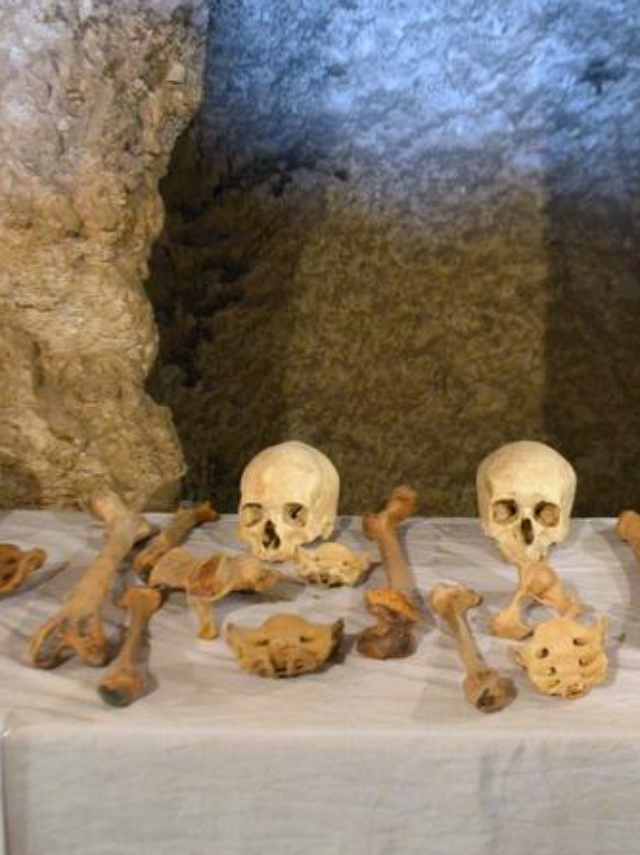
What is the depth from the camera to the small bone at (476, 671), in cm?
154.1
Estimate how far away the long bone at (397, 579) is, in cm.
167.3
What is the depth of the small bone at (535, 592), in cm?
170.8
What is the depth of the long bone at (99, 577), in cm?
164.4
